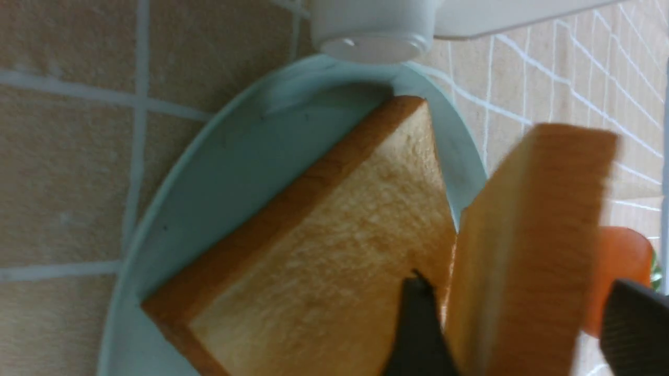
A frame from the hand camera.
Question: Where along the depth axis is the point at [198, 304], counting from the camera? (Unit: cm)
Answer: The camera is 11.7 cm from the point at [198, 304].

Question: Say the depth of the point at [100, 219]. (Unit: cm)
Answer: Looks like 11.4 cm.

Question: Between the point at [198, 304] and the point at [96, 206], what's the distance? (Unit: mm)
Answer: approx 34 mm

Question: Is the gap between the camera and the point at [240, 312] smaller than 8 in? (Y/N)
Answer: Y

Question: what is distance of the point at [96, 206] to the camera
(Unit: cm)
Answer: The camera is 11.3 cm from the point at [96, 206].

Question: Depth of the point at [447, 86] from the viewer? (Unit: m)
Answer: It's about 0.253 m away.

